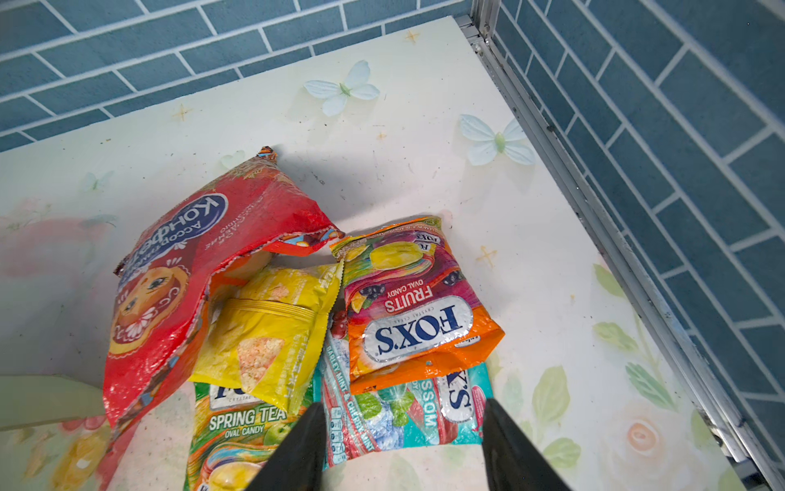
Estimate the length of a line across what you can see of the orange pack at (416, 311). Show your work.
Real span ≈ 15.0 cm
Edge pixels: (398, 224), (430, 377)
Span in the image = √((430 - 398)² + (377 - 224)²) = 156 px
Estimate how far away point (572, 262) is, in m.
0.31
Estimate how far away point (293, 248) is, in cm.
22.2
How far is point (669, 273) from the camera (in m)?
0.32
